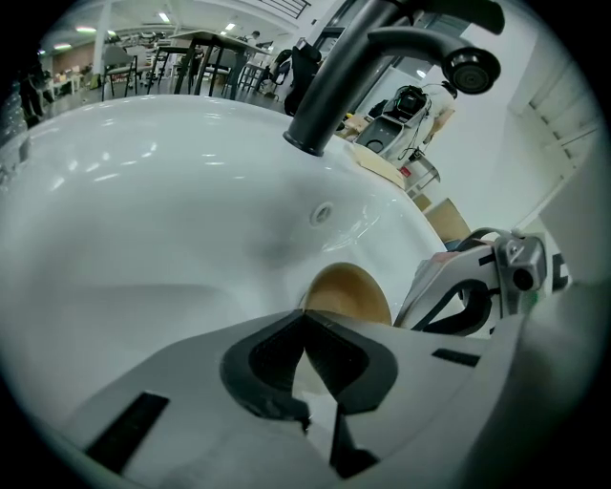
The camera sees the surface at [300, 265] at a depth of 15.4 cm.
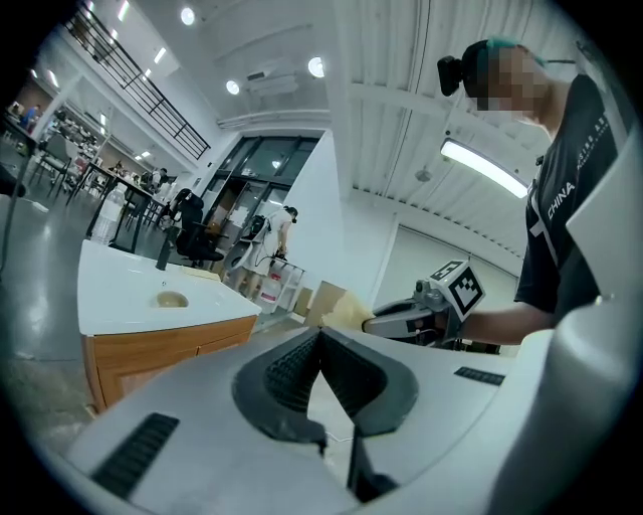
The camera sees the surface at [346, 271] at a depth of 264.1 cm.
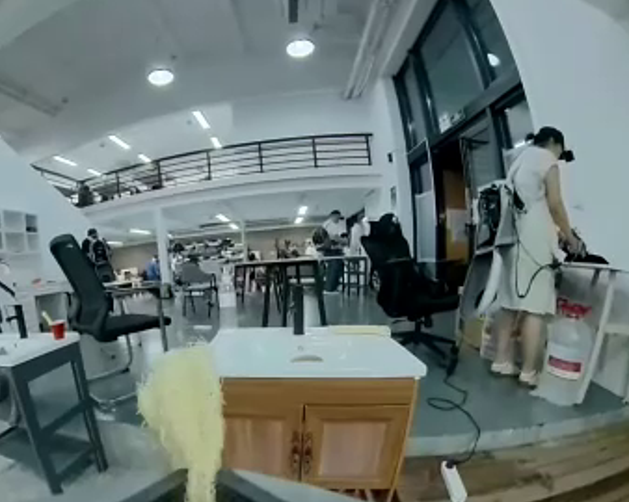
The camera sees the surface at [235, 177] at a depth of 624.1 cm.
